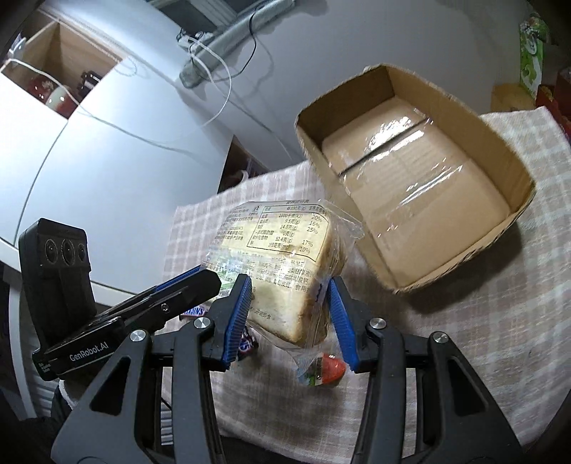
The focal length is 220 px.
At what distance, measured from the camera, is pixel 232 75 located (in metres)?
0.526

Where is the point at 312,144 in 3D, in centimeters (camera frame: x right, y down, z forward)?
(3.4, -10.9, 28.1)

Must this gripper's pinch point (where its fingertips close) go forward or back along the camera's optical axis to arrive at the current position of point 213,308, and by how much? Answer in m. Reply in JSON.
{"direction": "back", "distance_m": 0.036}

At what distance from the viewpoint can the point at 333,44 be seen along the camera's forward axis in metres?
0.416

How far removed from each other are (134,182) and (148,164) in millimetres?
66

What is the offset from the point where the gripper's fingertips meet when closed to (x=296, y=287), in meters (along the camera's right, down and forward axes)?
(0.004, -0.004, -0.017)

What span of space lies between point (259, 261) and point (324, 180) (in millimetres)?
114

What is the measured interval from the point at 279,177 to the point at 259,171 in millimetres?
608

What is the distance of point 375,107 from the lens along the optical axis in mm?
278

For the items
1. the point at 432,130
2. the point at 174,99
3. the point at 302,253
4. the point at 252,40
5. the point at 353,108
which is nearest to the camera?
the point at 302,253

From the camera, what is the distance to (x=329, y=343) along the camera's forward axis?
20.4 centimetres

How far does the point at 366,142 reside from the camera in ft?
0.860

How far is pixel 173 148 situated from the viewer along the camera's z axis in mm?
548

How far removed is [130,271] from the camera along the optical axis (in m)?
0.402

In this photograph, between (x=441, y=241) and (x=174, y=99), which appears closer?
(x=441, y=241)

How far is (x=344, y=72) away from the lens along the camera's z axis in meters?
0.493

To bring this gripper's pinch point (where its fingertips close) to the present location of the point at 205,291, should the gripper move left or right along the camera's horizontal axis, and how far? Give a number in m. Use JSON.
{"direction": "left", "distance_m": 0.052}

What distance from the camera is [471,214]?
0.526 ft

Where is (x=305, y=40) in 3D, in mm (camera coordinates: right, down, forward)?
(49, -476, 415)

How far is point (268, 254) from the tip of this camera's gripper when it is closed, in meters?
0.023

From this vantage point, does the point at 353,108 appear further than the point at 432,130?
Yes

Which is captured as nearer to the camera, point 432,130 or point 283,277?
point 283,277

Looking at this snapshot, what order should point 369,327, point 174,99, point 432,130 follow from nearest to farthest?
point 369,327 < point 432,130 < point 174,99

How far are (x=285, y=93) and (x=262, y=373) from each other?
0.690 metres

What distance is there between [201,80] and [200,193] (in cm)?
35.9

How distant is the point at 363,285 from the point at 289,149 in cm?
71.8

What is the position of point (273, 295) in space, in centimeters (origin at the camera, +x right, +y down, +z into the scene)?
(-0.7, 4.0, 12.0)
